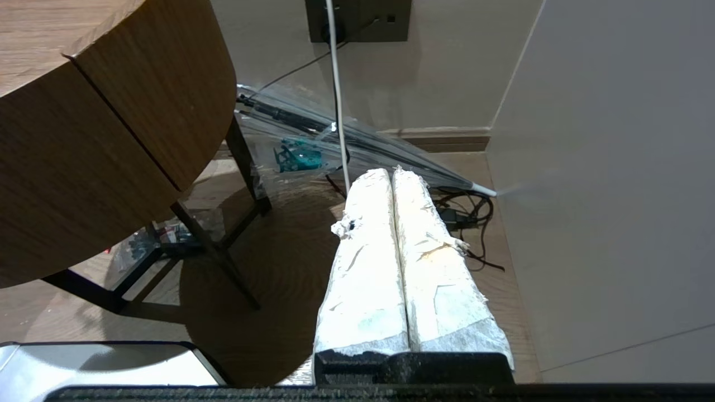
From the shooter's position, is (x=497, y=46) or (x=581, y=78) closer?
(x=581, y=78)

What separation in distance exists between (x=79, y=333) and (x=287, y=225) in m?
0.47

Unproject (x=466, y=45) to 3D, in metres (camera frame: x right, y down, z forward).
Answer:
(0.195, -0.288, 0.657)

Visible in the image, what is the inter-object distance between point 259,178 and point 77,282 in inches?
14.03

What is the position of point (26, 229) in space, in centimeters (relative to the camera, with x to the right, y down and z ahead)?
(-24.5, 2.0, 26.2)

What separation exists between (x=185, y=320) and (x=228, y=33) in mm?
566

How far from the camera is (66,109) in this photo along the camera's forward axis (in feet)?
0.74

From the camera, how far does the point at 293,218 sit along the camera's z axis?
0.85m

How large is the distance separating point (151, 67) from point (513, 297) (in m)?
0.71

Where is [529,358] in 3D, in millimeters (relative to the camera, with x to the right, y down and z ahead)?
(318, 291, 668)

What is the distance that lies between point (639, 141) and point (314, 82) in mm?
559

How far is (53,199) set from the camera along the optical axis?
0.842ft

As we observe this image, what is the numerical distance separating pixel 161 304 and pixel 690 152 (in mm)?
875

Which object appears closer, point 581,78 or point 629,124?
point 629,124

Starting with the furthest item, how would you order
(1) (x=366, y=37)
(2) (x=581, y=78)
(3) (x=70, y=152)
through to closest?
(1) (x=366, y=37) > (2) (x=581, y=78) > (3) (x=70, y=152)

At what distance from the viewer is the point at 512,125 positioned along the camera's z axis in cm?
73.0

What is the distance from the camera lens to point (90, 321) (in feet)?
2.39

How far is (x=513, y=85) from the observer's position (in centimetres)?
72.2

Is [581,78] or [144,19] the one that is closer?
[144,19]

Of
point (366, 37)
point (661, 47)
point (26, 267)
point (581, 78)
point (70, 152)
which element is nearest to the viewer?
point (70, 152)

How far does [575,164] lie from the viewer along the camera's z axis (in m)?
0.52

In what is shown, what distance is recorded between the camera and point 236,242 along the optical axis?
0.82 m

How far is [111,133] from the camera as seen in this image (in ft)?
0.85
